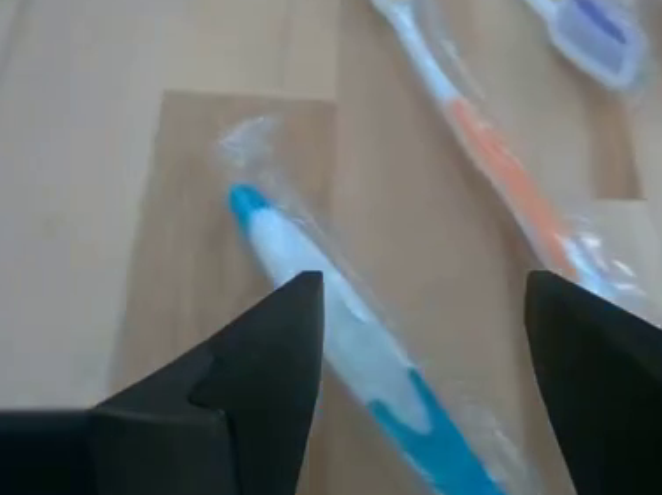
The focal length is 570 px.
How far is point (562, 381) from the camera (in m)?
0.09
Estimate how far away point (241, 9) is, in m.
0.17
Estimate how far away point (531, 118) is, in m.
0.17
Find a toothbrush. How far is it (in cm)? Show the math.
Position in the image: (369, 360)
Opposite edges: (338, 372), (387, 332)
Apparent size = sqrt((387 - 338)^2 + (372 - 332)^2) = 63 px
Real size: about 1.4 cm
Distance from the camera = focal length * real size / apparent size = 570 * 1.4 / 63 = 12.7 cm
